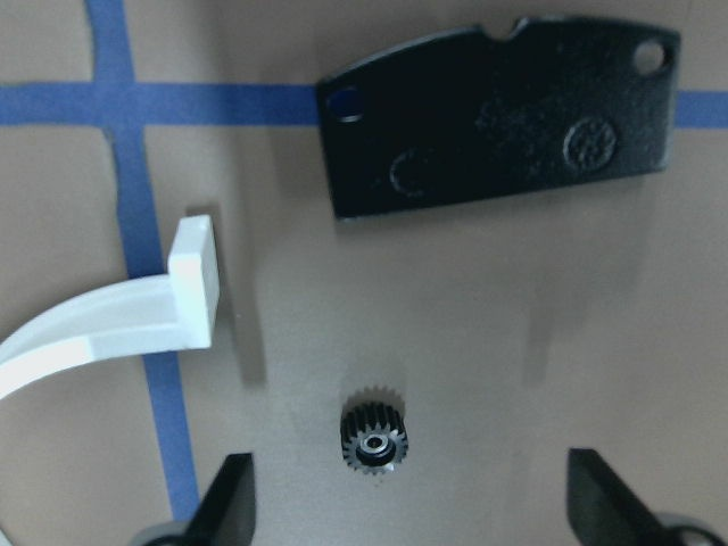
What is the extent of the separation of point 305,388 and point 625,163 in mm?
114

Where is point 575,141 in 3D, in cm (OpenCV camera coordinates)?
(5.3, -3.4, 13.4)

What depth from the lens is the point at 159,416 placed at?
16.7 centimetres

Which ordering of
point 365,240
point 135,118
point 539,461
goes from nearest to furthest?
point 135,118 → point 365,240 → point 539,461

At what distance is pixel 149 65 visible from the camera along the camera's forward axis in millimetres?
124

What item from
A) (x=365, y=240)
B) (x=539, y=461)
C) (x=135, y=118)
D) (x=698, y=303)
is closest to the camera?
(x=135, y=118)

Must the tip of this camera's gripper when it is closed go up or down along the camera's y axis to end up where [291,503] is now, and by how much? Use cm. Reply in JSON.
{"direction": "down", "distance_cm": 2.5}

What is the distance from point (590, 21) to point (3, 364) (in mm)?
164

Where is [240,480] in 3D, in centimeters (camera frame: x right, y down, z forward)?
(-3.1, 5.1, 13.1)

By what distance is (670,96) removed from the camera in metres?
0.13

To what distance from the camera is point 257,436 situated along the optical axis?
17.5cm

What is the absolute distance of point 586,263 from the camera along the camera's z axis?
16.2 cm

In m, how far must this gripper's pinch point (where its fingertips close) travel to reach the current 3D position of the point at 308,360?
0.04

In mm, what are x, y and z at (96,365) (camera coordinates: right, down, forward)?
(-80, 27, 157)

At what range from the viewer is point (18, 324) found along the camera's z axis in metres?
0.15

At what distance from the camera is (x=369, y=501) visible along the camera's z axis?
19.4 centimetres

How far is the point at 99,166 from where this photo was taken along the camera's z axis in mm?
133

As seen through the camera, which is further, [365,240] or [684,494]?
[684,494]

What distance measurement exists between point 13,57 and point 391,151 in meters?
0.09

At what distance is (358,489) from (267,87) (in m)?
0.14

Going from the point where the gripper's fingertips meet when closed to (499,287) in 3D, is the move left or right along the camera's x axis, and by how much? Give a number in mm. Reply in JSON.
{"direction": "right", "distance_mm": 28}

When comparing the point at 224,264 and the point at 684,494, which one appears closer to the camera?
the point at 224,264

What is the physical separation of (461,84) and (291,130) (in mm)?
43

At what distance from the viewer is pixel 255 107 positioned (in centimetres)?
13.1

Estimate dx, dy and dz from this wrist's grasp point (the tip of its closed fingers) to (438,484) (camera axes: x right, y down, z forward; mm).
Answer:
(14, 20, 34)

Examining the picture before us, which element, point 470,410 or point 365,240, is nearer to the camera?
point 365,240

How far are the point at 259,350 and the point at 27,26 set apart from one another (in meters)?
0.10
